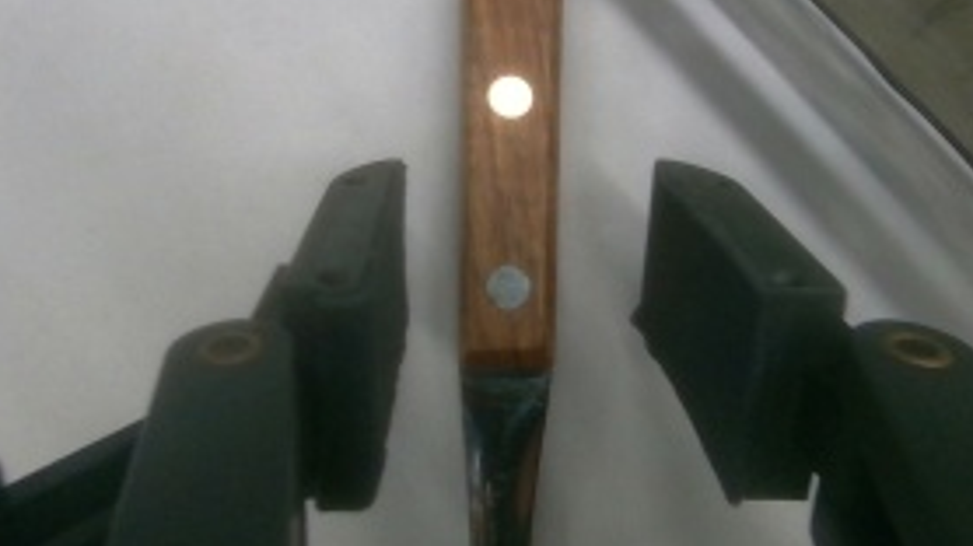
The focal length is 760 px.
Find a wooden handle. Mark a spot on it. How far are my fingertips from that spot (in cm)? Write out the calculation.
Where the fingertips would meet: at (517, 226), depth ≈ 11.2 cm
Wooden handle: at (505, 229), depth ≈ 10.5 cm
Forward = object depth − fingertip depth = 10.5 − 11.2 = -0.7 cm
Right of the fingertips ≈ -0.2 cm
Down from the fingertips ≈ 0.0 cm
Straight-line distance = √(forward² + right² + down²) = √((-0.7)² + (-0.2)² + 0.0²) = 0.7 cm
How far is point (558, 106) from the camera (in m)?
0.109
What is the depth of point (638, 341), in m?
0.114
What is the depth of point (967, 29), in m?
0.095
